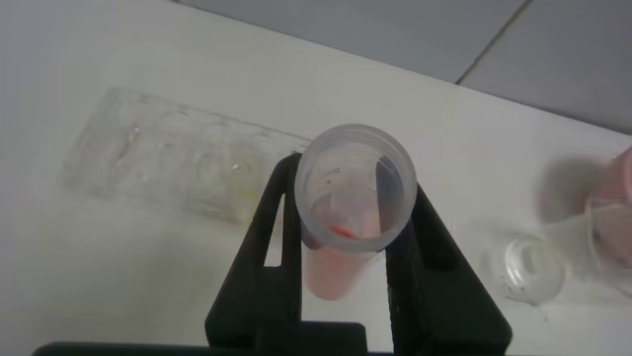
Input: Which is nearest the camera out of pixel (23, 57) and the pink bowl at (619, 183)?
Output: pink bowl at (619, 183)
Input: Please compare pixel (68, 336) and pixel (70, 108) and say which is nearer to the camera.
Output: pixel (68, 336)
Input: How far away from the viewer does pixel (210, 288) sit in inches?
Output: 11.4
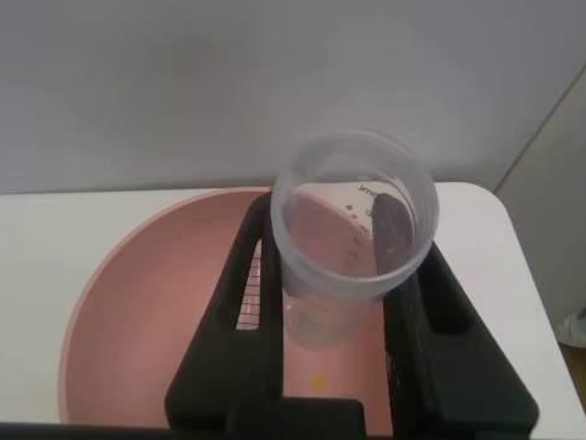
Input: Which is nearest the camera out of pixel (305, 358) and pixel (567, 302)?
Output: pixel (305, 358)
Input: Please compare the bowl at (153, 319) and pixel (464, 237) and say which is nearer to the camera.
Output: bowl at (153, 319)
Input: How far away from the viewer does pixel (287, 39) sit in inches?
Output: 8.0
